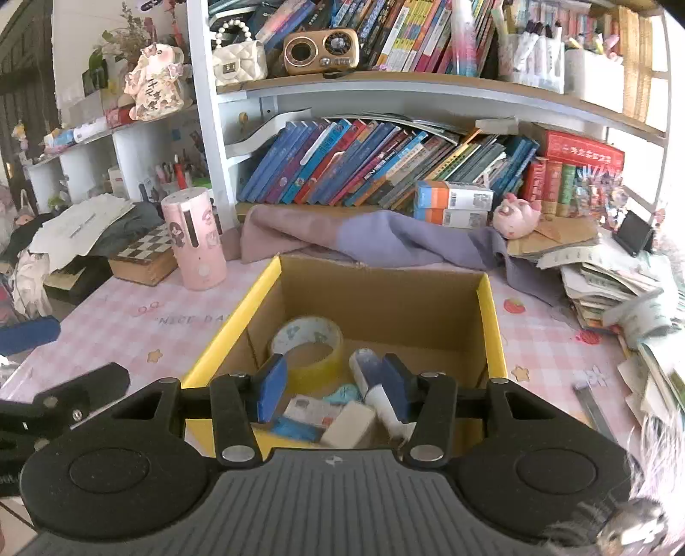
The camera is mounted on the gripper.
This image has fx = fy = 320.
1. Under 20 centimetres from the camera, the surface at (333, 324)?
nope
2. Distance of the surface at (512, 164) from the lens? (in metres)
around 0.528 metres
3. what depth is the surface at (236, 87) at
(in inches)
around 20.2 inches
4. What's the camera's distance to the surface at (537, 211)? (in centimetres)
around 48.4 centimetres
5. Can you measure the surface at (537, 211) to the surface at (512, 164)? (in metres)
around 0.116 metres
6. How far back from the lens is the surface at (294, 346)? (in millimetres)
around 397 millimetres
